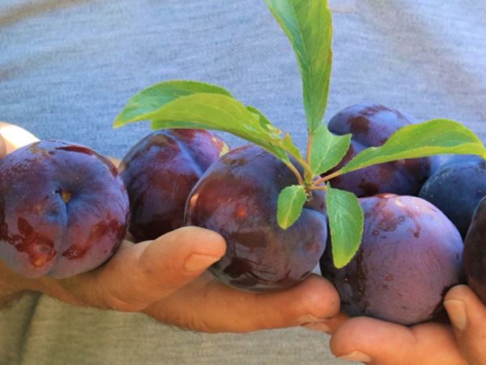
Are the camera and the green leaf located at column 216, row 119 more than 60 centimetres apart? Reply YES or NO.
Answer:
NO.
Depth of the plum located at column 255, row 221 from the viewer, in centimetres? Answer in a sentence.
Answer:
I'd estimate 41.6 centimetres.
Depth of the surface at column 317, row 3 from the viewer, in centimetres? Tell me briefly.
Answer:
Around 42.0 centimetres.
